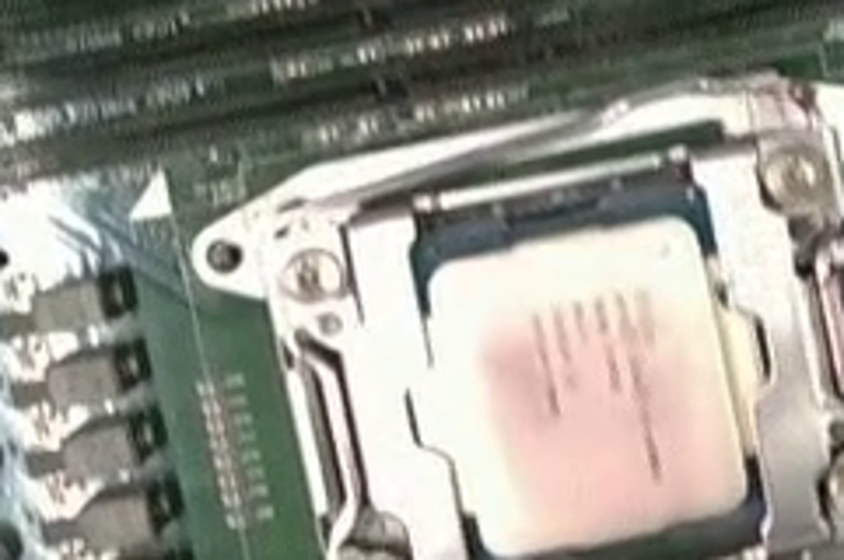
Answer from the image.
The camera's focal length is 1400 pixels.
With 12 o'clock as straight ahead, which is closer to the direction of the chip at x=583, y=411 for a viewer at the camera looking where it looks: 9 o'clock or 3 o'clock?
3 o'clock
Which half of the picture (right or left) would you mask so that the chip at x=583, y=411 disappears?
right
